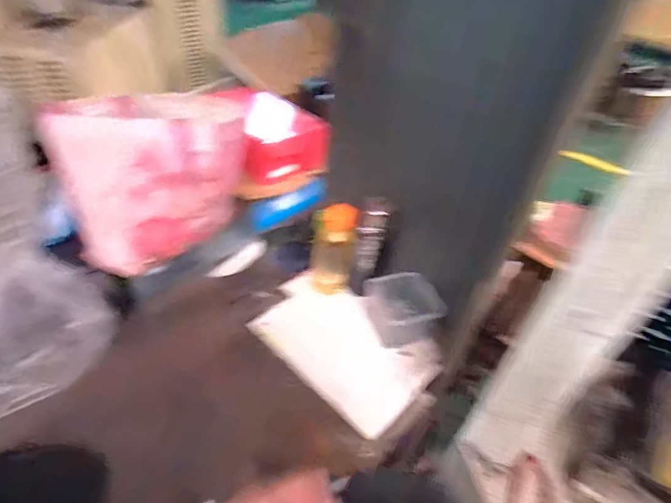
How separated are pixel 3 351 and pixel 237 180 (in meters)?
0.514

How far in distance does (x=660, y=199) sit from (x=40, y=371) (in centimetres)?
89.1

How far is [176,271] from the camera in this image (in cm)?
84.8

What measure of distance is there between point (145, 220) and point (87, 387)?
0.315 meters

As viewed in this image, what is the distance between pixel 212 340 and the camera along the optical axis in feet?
2.726

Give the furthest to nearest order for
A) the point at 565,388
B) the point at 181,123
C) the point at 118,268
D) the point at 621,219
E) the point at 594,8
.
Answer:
1. the point at 118,268
2. the point at 181,123
3. the point at 594,8
4. the point at 565,388
5. the point at 621,219

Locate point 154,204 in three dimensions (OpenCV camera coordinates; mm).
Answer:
(-319, -82, 724)

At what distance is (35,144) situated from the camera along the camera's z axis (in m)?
0.756

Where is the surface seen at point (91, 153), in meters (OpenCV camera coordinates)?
(-0.408, -0.163, 0.687)

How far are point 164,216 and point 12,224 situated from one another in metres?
0.312

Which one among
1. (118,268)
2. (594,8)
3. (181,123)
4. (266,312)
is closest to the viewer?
(594,8)

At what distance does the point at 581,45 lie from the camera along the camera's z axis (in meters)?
0.559

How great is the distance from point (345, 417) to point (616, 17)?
0.703 m

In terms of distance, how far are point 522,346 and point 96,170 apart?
2.284ft

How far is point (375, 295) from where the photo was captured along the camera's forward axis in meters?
0.854

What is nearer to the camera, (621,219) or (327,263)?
(621,219)

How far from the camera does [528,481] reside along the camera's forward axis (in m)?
0.527

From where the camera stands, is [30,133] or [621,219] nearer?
[621,219]

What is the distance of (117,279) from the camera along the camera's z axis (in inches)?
31.47

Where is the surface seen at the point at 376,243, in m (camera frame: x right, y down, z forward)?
(0.083, -0.015, 0.831)

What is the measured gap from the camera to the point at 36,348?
0.735m

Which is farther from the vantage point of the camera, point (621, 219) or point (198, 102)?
point (198, 102)

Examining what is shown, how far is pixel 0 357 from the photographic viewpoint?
2.348 ft
